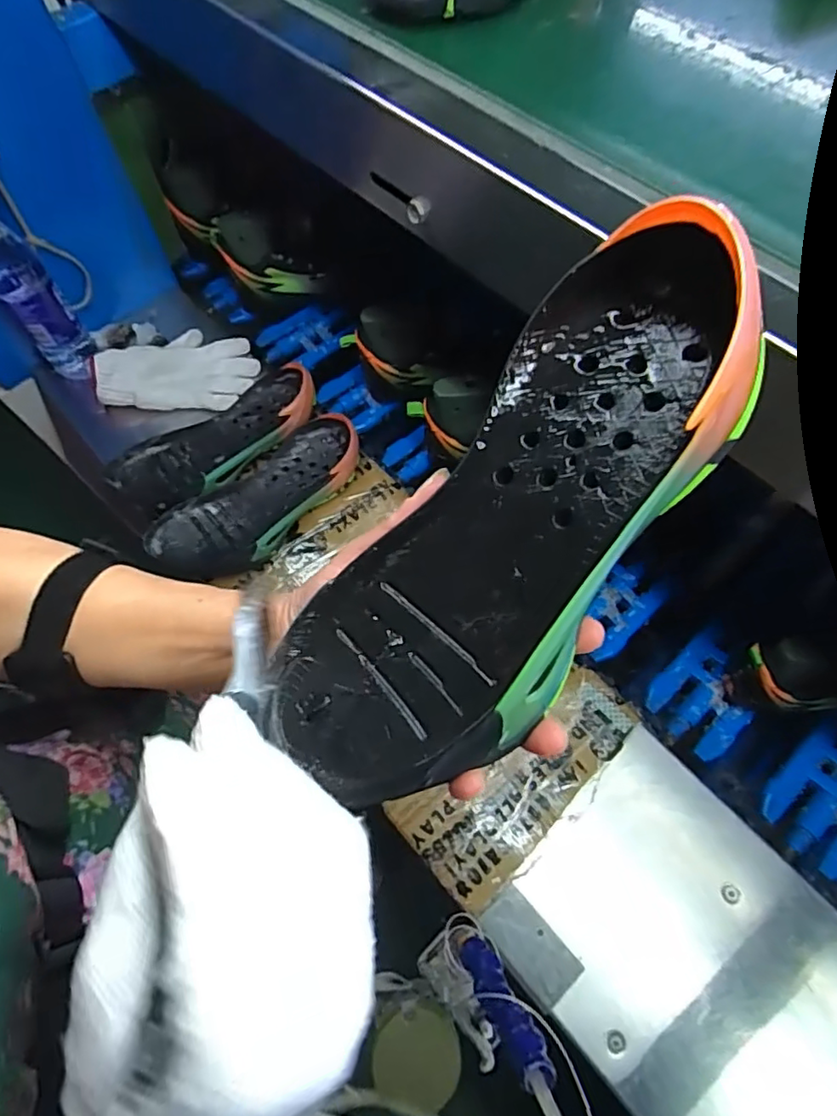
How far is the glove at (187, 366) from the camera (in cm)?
76.4
